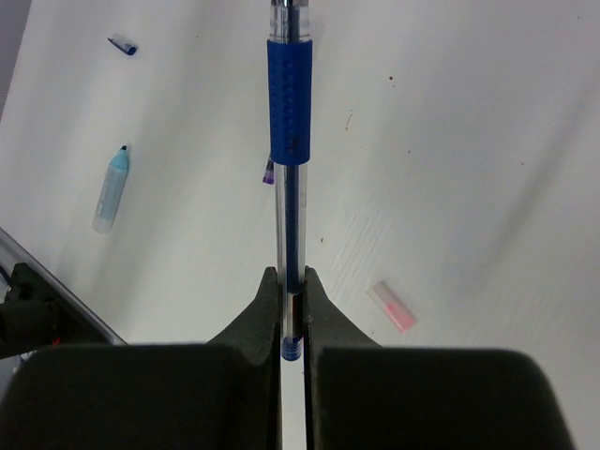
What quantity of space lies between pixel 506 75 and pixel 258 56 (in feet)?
0.678

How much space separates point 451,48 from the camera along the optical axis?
262 mm

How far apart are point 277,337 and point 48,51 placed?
0.582m

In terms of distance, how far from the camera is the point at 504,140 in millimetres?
246

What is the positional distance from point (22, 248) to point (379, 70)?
0.520 meters

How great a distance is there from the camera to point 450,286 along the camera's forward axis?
0.259 meters

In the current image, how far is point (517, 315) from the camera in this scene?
24.0cm

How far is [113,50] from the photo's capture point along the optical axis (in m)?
0.427

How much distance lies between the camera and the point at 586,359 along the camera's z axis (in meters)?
0.223

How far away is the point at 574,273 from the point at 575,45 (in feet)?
0.472

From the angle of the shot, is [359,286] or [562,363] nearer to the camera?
[562,363]

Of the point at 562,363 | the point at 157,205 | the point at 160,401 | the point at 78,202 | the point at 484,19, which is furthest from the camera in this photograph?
the point at 78,202

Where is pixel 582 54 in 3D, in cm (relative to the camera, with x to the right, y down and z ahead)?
(17.9, -10.7, 22.8)

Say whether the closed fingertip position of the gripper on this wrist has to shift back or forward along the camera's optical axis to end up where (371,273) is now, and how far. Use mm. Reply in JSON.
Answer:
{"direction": "forward", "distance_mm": 136}

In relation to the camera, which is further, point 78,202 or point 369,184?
point 78,202

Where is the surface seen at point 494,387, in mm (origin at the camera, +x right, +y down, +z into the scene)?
(18, 15, 33)

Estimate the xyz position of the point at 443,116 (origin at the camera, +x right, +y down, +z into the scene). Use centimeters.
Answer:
(10.5, -7.9, 26.4)

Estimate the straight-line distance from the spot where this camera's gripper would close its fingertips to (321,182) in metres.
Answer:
0.167

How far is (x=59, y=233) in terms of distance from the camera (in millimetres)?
465

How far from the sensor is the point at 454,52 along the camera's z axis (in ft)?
0.858

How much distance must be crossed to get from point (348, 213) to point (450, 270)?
0.087 m

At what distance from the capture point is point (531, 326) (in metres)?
0.237

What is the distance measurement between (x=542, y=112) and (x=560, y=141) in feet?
0.071

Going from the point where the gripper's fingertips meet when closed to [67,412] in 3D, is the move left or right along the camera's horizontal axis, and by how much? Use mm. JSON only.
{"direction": "left", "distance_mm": 18}

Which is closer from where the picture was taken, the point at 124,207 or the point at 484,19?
the point at 484,19

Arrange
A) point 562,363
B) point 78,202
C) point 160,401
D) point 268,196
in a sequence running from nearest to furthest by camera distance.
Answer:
point 160,401 < point 562,363 < point 268,196 < point 78,202

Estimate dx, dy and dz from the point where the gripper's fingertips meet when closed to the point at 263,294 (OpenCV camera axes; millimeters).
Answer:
(-9, 1, -36)
